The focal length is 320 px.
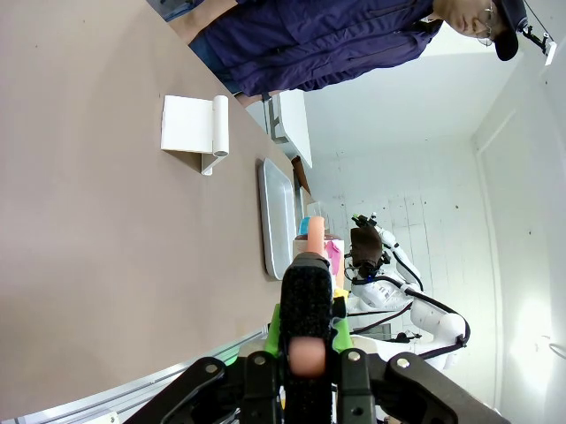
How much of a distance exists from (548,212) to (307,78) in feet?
7.530

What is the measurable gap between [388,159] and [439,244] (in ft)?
3.744

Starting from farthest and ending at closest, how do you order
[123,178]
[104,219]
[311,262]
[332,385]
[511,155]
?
[511,155]
[123,178]
[104,219]
[311,262]
[332,385]

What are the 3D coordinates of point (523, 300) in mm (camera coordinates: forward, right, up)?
(2352, 2260, -794)

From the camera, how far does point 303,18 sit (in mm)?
694

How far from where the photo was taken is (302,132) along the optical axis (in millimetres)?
1771

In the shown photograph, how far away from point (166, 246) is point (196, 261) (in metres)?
0.084

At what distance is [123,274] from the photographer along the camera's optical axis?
0.364 m

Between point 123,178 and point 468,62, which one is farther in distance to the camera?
point 468,62

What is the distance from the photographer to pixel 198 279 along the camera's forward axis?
53.0 cm

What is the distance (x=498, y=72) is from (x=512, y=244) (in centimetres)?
163.3

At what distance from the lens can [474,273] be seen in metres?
3.075

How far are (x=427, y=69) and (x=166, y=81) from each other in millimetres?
2510

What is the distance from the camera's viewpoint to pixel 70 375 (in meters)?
0.252

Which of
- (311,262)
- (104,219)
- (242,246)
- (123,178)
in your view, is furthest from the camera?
(242,246)

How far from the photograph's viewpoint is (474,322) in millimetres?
2985

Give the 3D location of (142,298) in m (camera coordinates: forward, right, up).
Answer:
(0.391, -0.188, -0.109)

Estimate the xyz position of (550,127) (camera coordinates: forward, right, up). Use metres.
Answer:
(1.737, 2.006, 0.669)

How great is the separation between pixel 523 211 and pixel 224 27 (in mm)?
2870

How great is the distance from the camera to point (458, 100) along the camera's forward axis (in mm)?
2621

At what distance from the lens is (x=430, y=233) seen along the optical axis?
3313 millimetres

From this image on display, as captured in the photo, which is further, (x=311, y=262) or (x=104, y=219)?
(x=104, y=219)

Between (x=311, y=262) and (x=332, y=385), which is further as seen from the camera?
(x=311, y=262)
